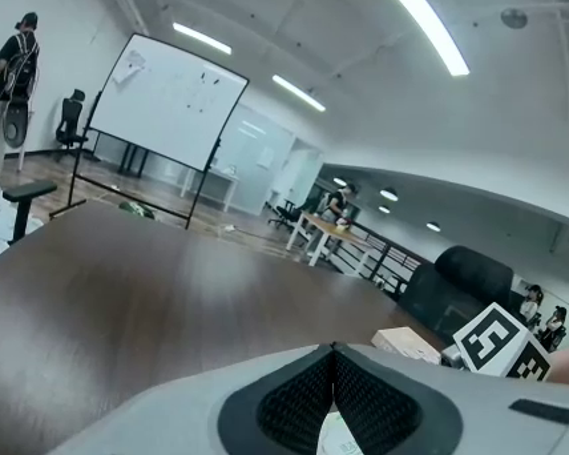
Which would the camera see as farther away: the spot at (261, 346) or the spot at (321, 127)? Tell me briefly.
The spot at (321, 127) is the farther one.
What's the distance from my viewpoint to the spot at (464, 97)? [feet] Tell me briefly.
About 6.6 ft.
Work out how far the spot at (265, 322) is from the camera's viewpoint. [feet] Tell me briefly.
I'd say 1.2 ft.
Compare the spot at (386, 342) with the spot at (261, 193): which one is closer to the camera? Tell me briefly.
The spot at (386, 342) is closer.
How far are the spot at (386, 342) and the spot at (464, 97) from each other? [feet] Tell me briefly.
12.2 ft
